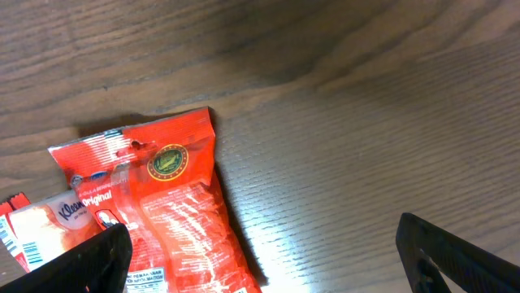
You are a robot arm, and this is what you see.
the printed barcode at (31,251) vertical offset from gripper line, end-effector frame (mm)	down 55
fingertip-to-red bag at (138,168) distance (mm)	121
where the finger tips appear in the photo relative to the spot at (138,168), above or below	below
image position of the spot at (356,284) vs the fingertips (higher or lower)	lower
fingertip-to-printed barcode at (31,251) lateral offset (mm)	left 139
